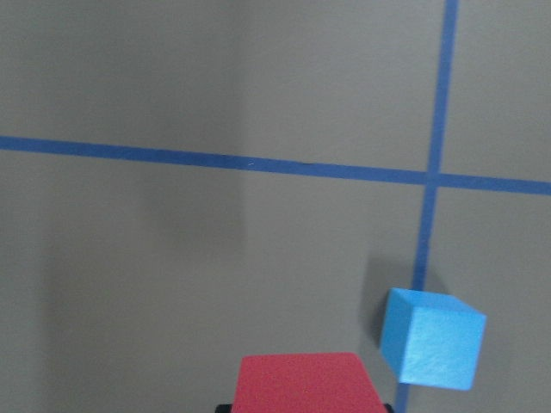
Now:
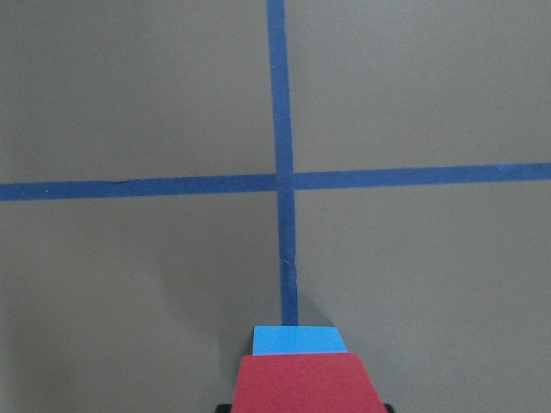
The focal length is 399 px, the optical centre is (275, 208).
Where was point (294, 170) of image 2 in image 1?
[440, 171]
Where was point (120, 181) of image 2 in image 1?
[307, 163]
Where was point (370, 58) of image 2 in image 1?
[510, 94]
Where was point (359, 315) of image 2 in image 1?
[471, 288]
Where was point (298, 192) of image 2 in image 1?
[440, 188]
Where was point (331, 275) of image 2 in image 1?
[454, 255]
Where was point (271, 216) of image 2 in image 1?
[417, 204]
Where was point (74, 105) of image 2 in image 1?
[281, 99]
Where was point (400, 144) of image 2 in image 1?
[522, 163]
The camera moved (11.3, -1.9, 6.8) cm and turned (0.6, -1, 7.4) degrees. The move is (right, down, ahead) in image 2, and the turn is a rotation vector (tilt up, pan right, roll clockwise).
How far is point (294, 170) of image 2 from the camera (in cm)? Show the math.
Same point in image 1: (440, 171)
Lens distortion: small
Corrected for the turn = (440, 171) rotated by (-0.6, 1, -7.4) degrees = (442, 153)
Parallax in x = 442 - 294 = 148 px
Pixels from centre = 442 - 275 = 167 px
Depth = (focal length * move right - pixels from centre * move ahead) / parallax = (399 * 11.3 - 167 * 6.8) / 148 = (4508.7 - 1135.6) / 148 = 3373.1 / 148 = 22.8 cm
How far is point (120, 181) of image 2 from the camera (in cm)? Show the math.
Same point in image 1: (307, 163)
Lens distortion: small
Corrected for the turn = (307, 163) rotated by (-0.6, 1, -7.4) degrees = (308, 163)
Parallax in x = 308 - 120 = 188 px
Pixels from centre = 308 - 275 = 33 px
Depth = (focal length * move right - pixels from centre * move ahead) / parallax = (399 * 11.3 - 33 * 6.8) / 188 = (4508.7 - 224.4) / 188 = 4284.3 / 188 = 22.8 cm
